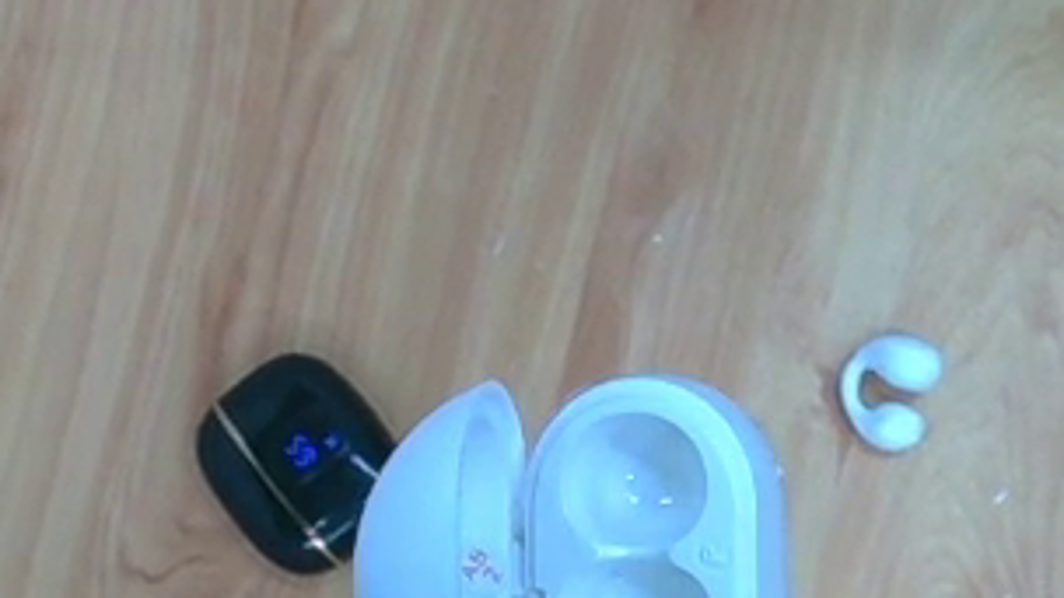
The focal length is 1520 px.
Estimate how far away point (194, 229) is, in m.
0.41
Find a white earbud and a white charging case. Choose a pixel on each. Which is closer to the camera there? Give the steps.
White earbud: pixel (897, 358), depth: about 36.6 cm
White charging case: pixel (600, 550), depth: about 15.1 cm
Comparison: 15.1 < 36.6
Closer to the camera: white charging case
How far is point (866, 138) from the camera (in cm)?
38.3
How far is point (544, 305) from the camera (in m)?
0.39
